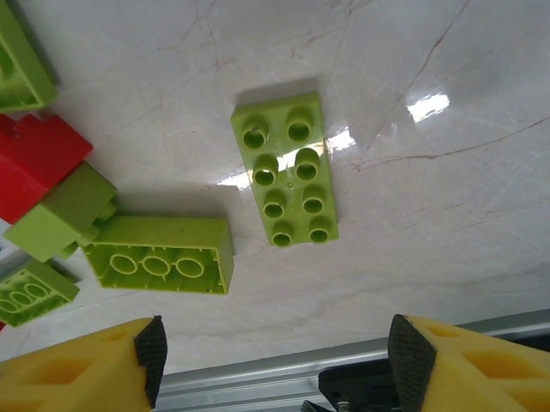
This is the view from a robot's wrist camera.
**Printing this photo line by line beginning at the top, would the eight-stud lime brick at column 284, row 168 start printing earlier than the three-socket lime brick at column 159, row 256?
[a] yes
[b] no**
[a] yes

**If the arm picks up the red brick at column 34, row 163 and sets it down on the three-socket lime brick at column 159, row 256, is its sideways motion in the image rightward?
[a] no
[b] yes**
[b] yes

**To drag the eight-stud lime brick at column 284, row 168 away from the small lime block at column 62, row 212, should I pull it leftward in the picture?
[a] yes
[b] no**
[b] no

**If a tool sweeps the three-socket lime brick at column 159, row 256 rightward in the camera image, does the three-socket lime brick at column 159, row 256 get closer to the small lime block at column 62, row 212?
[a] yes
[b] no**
[b] no

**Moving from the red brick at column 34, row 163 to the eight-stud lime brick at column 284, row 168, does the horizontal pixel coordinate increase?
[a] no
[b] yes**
[b] yes

